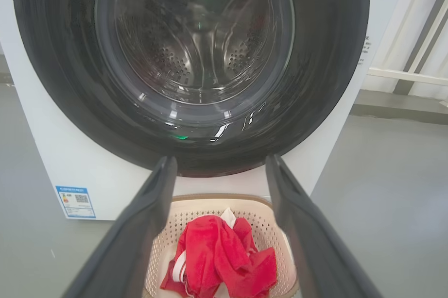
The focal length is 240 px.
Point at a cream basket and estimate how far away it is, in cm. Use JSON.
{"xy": [251, 208], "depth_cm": 58.5}
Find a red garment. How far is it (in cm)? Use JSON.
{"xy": [226, 260], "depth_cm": 40.8}
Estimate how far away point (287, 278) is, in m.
0.47
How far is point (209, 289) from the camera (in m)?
0.42
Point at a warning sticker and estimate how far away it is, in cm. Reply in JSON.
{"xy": [72, 195], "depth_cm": 55.5}
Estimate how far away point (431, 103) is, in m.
1.53
